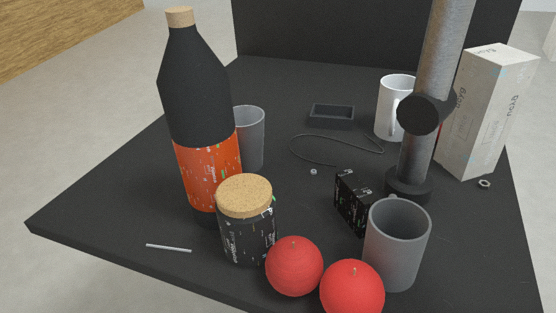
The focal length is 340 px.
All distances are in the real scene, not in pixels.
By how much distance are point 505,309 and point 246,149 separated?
423mm

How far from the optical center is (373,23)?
93.4 centimetres

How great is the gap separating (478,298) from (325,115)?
47.4 centimetres

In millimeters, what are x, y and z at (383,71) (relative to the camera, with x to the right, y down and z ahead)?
(303, -243, 976)

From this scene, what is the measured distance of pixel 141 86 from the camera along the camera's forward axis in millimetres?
2732

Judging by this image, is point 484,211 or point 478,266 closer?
point 478,266

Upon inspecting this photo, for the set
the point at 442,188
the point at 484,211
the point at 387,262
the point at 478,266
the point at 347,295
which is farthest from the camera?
the point at 442,188

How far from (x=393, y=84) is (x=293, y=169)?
276mm

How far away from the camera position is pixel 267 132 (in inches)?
29.28

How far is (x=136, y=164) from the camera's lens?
671 millimetres

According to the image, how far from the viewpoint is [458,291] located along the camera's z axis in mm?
425

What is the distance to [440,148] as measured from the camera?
61.6 cm

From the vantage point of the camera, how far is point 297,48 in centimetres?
105.7

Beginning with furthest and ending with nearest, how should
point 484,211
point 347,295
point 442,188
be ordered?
1. point 442,188
2. point 484,211
3. point 347,295

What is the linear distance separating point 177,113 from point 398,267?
0.317 meters

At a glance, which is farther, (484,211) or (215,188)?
(484,211)

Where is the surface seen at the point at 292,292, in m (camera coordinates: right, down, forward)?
(0.017, 0.160, 0.400)

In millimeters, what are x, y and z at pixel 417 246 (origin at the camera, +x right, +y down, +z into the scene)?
(155, 100, 378)

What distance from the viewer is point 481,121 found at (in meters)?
0.517

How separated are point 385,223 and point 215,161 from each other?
0.239 metres

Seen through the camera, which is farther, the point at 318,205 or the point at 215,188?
the point at 318,205

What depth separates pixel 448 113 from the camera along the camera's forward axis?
0.468 m

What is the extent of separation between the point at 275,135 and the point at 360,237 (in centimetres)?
31.6
